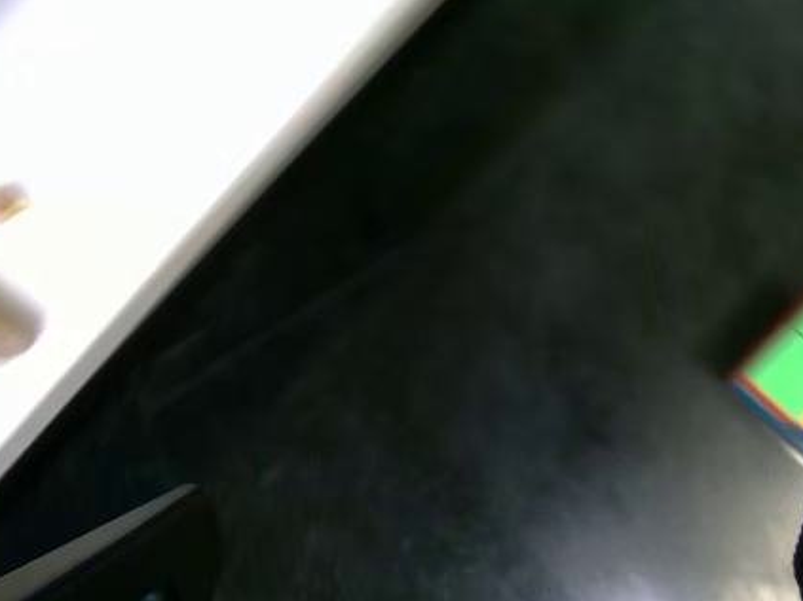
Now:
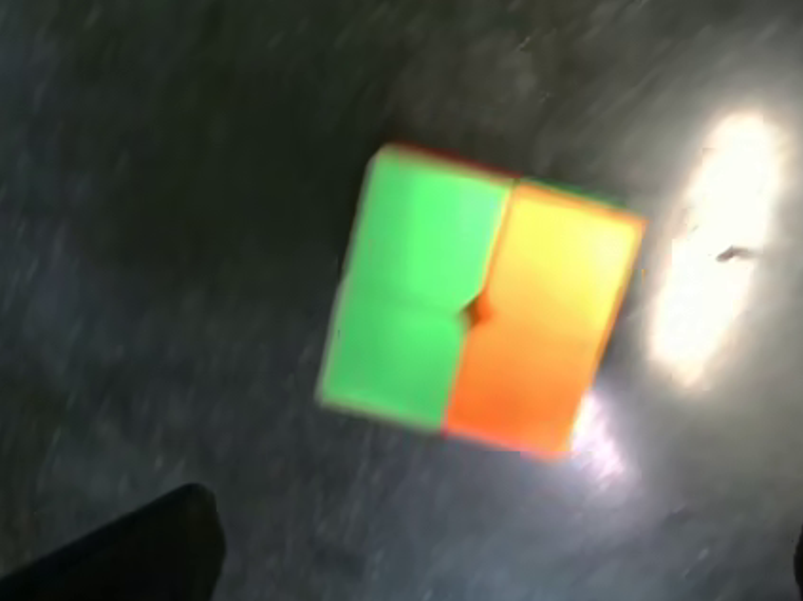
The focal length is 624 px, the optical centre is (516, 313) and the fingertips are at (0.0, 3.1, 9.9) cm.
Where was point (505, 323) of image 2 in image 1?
out of view
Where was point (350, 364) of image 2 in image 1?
[766, 362]
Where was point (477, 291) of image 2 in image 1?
out of view
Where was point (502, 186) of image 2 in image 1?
out of view
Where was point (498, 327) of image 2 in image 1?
out of view
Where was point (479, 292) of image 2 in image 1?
out of view
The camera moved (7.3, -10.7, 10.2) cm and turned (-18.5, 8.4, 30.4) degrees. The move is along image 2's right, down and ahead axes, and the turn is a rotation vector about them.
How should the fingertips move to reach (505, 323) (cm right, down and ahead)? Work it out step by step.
Match in image 1: out of view, so can't triangulate
Depth ≈ 13.0 cm
Right of the camera = (x - centre x) × depth / focal length = (505 - 516) × 13.0 / 624 = -0.2 cm
Down from the camera = (y - centre y) × depth / focal length = (323 - 313) × 13.0 / 624 = 0.2 cm
Offset = (right, down, depth) - fingertips = (-0.2, 0.2, 13.0) - (0.0, 3.1, 9.9) = (-0.2, -2.9, 3.1) cm
Would the fingertips close on that exact spot? no
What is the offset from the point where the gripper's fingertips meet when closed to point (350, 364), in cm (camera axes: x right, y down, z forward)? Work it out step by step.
Match in image 1: (766, 362)
Lens distortion: small
Without the rotation = (766, 362) rotated by (18.5, -8.4, -30.4) degrees = (617, 55)
Shift in y = 55 - 364 = -309 px
Pixels from centre = 55 - 313 = -258 px
Depth = (focal length × move down - pixels from centre × move ahead) / shift = (624 × (-10.7) - (-258) × 10.2) / (-309) = (-6676.8 - (-2631.6)) / (-309) = -4045.2 / (-309) = 13.1 cm
Right of the camera = (x - centre x) × depth / focal length = (350 - 516) × 13.1 / 624 = -3.5 cm
Down from the camera = (y - centre y) × depth / focal length = (364 - 313) × 13.1 / 624 = 1.1 cm
Offset = (right, down, depth) - fingertips = (-3.5, 1.1, 13.1) - (0.0, 3.1, 9.9) = (-3.5, -2.0, 3.2) cm
Would the fingertips close on that exact spot? no
